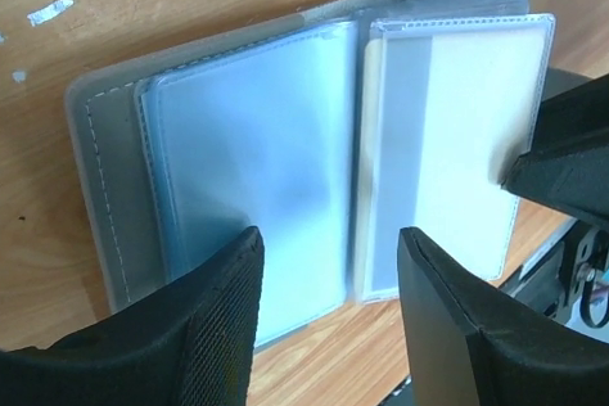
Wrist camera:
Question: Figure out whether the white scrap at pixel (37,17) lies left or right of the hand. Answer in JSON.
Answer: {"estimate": "left"}

